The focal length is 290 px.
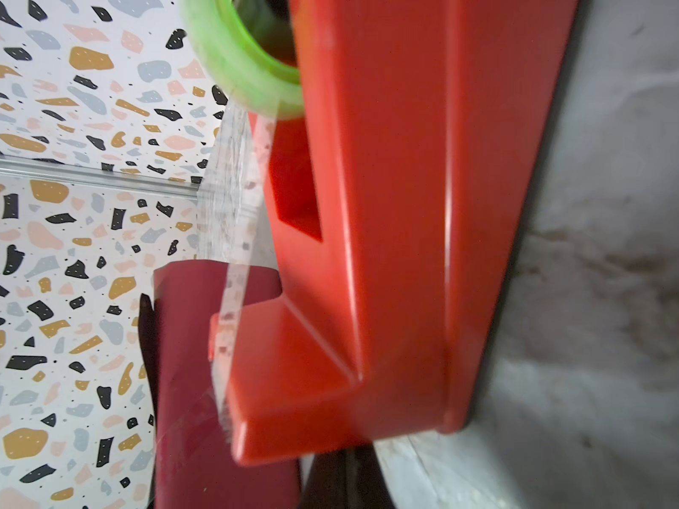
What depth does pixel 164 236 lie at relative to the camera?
0.776 meters

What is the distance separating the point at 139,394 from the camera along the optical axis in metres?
0.696

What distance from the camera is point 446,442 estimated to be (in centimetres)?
9.3

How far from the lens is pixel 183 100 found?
1.688 feet

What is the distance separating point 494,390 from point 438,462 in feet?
0.114

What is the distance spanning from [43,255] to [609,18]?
932 millimetres

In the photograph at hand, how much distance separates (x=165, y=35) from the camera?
1.303 feet

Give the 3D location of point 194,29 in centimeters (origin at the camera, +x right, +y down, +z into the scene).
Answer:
(-2.9, -4.2, 5.7)

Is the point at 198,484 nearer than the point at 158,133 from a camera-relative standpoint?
Yes

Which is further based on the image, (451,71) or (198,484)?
(198,484)

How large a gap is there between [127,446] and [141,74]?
0.733 meters

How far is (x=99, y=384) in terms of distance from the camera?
2.173ft

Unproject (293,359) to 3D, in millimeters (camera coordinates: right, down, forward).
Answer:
(-11, 23, 69)

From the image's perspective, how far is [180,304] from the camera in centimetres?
17.5

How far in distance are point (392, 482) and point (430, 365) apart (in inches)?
2.90

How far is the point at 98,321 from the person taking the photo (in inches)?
26.78

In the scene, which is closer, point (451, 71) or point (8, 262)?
point (451, 71)

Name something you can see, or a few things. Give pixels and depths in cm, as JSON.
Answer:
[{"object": "green roll", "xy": [247, 65], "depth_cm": 5.4}]
